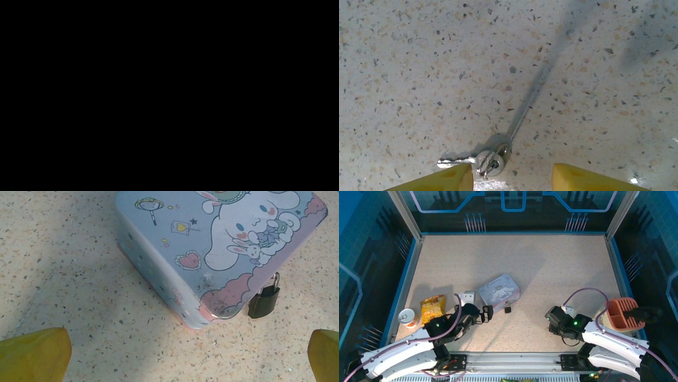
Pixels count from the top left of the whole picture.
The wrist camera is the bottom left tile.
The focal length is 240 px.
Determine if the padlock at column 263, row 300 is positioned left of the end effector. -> no
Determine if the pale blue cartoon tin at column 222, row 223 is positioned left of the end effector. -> no
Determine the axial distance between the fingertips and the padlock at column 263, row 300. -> 121 mm
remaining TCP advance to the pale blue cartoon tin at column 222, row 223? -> 121 mm
